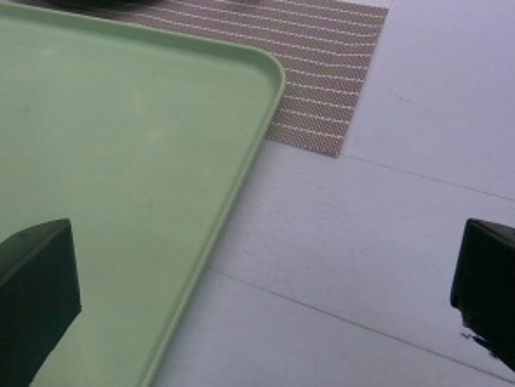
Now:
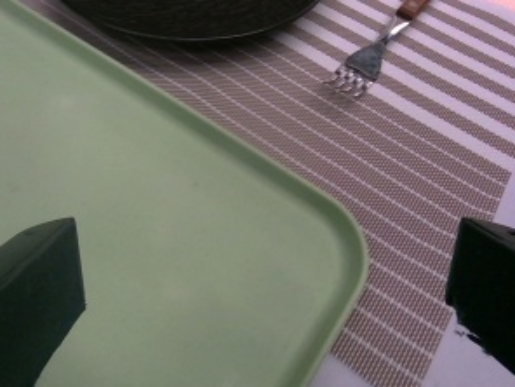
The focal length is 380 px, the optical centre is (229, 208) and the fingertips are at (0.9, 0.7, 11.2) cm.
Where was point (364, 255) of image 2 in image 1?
[282, 75]
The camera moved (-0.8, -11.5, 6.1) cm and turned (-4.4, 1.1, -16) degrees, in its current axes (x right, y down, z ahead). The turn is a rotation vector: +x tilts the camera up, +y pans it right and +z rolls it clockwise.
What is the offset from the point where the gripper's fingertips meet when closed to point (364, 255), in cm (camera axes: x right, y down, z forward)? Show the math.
Match in image 1: (282, 75)
Lens distortion: small
Without the rotation = (282, 75) rotated by (4.4, -1.1, 16) degrees = (316, 62)
Disparity in y = 62 - 255 = -193 px
Pixels from centre = 62 - 208 = -146 px
Depth = (focal length · move down - pixels from centre · move ahead) / disparity = (380 · (-11.5) - (-146) · 6.1) / (-193) = (-4370 - (-890.6)) / (-193) = -3479.4 / (-193) = 18.0 cm
Right of the camera = (x - centre x) · depth / focal length = (364 - 229) · 18.0 / 380 = 6.4 cm
Down from the camera = (y - centre y) · depth / focal length = (255 - 208) · 18.0 / 380 = 2.2 cm
From the fingertips = (right, down, depth) - fingertips = (6.4, 2.2, 18.0) - (0.9, 0.7, 11.2) = (5.5, 1.5, 6.8) cm
Would closing now pinch that exact spot? no
